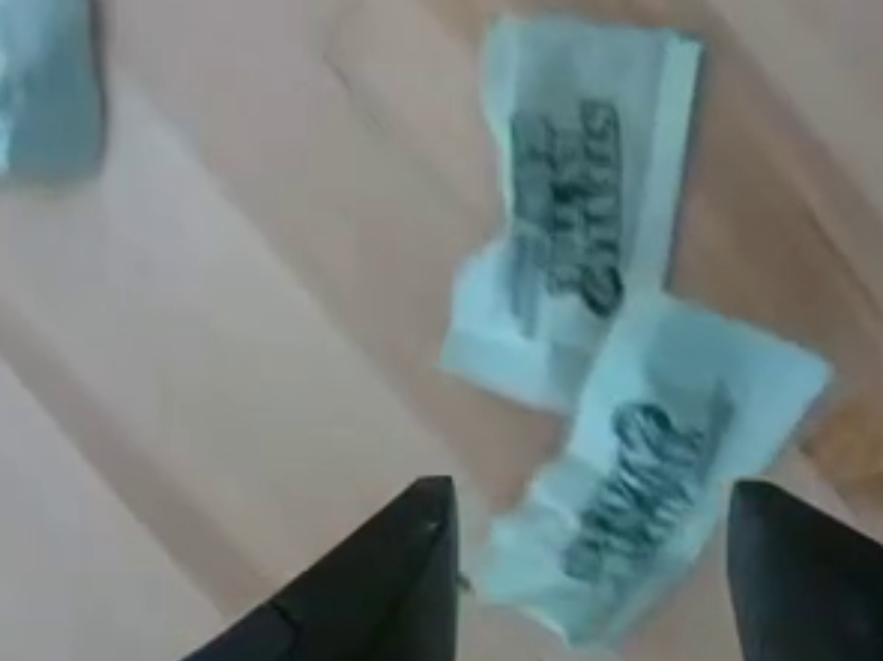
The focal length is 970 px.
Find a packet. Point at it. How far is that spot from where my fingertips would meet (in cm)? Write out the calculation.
Where the fingertips would meet: pixel (597, 522), depth ≈ 11.0 cm
Packet: pixel (591, 85), depth ≈ 15.2 cm
Forward = object depth − fingertip depth = 15.2 − 11.0 = 4.2 cm
Right of the fingertips ≈ 0.3 cm
Down from the fingertips ≈ -6.1 cm
Total distance = √(forward² + right² + down²) = √(4.2² + 0.3² + (-6.1)²) = 7.4 cm
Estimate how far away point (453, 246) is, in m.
0.156
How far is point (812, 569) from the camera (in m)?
0.082
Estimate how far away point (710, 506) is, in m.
0.154
